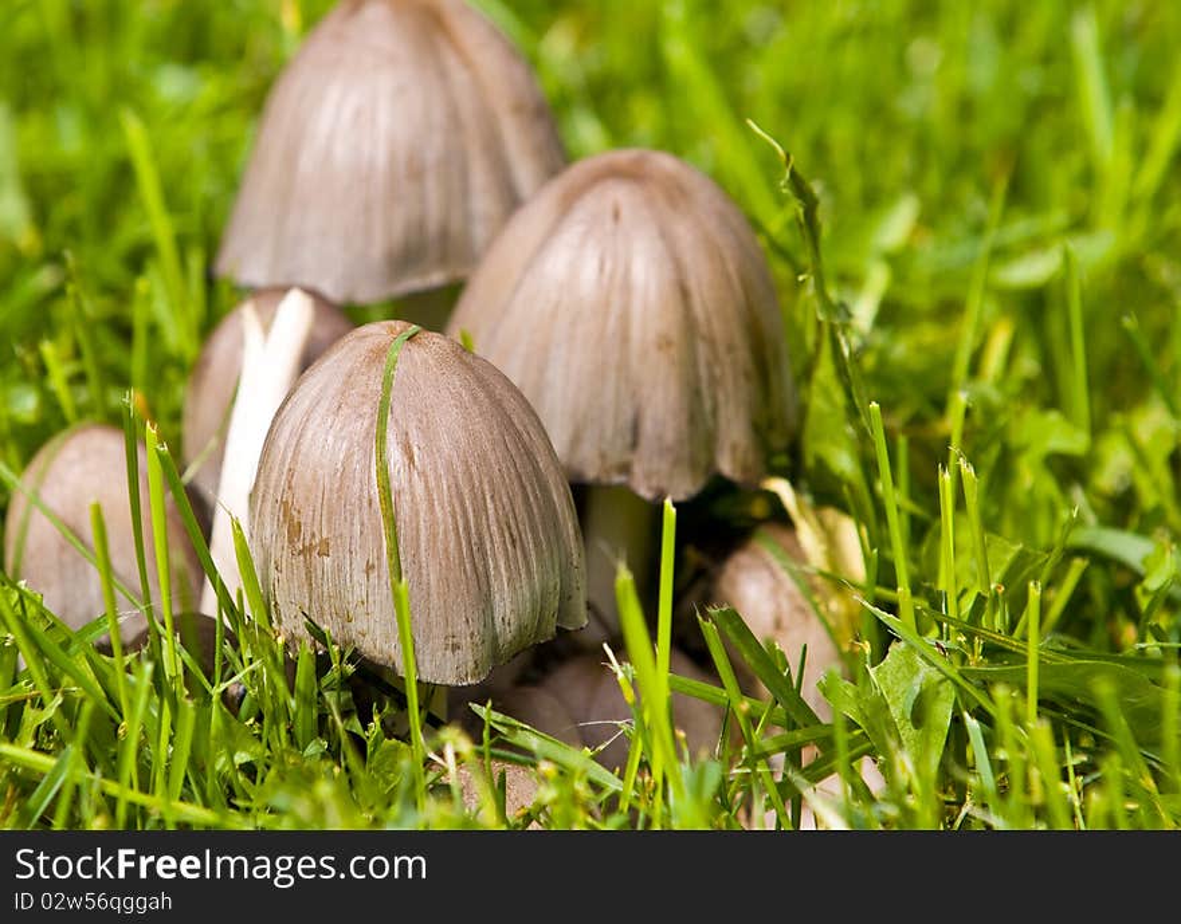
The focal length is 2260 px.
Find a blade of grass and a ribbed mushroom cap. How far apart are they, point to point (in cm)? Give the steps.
Blade of grass: at (395, 563), depth ≈ 29.0 cm
Ribbed mushroom cap: at (440, 510), depth ≈ 29.3 cm
Gap across the image ≈ 0.9 cm
Depth gap = 29.3 - 29.0 = 0.3 cm
Distance = sqrt(gap across the image^2 + depth gap^2) = sqrt(0.9^2 + 0.3^2) = 0.9 cm
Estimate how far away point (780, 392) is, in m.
0.357
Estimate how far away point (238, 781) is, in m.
0.303
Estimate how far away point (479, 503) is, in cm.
29.4
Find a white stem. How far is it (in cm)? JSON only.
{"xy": [255, 423], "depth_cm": 33.9}
